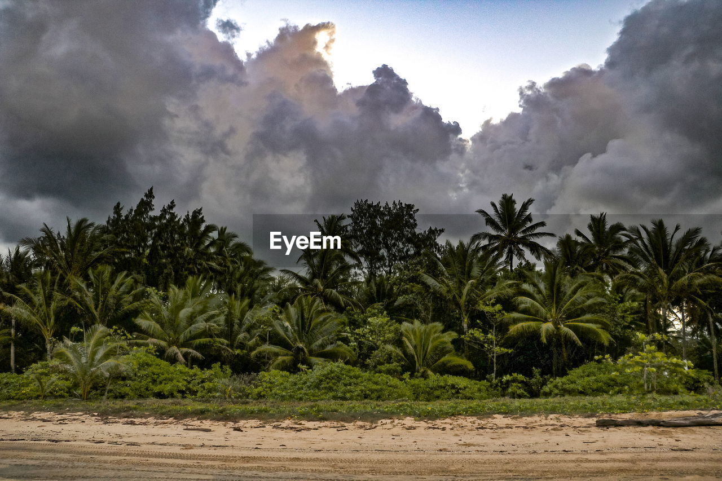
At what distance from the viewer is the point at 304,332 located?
858 inches

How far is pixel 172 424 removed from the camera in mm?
9648

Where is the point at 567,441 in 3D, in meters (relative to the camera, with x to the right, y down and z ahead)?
(3.35, 3.26, 7.62)

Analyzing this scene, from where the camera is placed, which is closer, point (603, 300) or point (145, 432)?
point (145, 432)

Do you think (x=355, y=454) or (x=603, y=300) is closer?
(x=355, y=454)

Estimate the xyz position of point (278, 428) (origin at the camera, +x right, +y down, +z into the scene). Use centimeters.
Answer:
(-161, 367, 918)

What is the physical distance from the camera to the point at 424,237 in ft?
109

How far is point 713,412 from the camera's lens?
8.70m

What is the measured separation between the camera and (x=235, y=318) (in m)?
23.3

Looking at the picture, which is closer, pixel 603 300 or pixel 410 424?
pixel 410 424

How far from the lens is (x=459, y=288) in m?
24.4

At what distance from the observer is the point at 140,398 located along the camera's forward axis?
15594 mm

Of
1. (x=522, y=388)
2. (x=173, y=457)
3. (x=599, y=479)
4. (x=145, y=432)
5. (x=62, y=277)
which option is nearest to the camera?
(x=599, y=479)

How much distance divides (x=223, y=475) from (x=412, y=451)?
9.30 feet

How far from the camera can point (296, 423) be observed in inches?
377

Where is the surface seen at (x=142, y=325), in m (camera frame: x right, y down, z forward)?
(-9.70, 3.77, 20.95)

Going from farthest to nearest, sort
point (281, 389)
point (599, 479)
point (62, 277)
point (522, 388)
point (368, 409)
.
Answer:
point (62, 277), point (522, 388), point (281, 389), point (368, 409), point (599, 479)

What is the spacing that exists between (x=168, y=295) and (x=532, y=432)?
1894 cm

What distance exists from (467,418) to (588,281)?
15.6m

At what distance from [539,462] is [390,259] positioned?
26.7 metres

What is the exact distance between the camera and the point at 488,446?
24.5ft

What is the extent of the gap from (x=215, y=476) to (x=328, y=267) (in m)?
20.9

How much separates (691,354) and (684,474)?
28.3m
